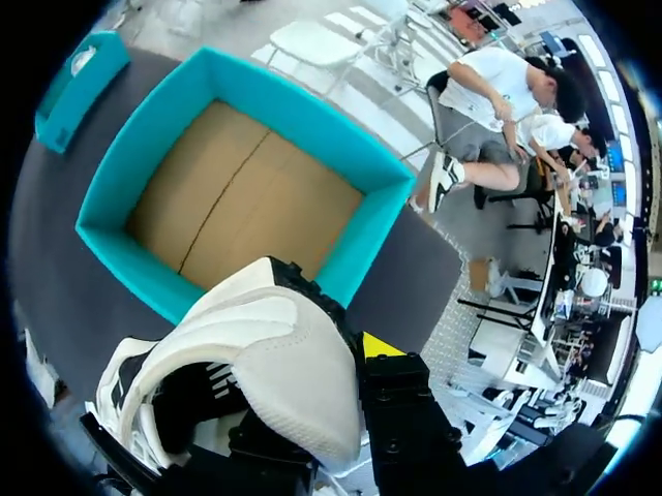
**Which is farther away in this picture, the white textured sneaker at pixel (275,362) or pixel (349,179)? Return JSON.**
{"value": "pixel (349,179)"}

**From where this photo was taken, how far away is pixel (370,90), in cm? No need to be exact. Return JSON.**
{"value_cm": 121}

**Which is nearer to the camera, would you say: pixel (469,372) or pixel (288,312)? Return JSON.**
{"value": "pixel (288,312)"}

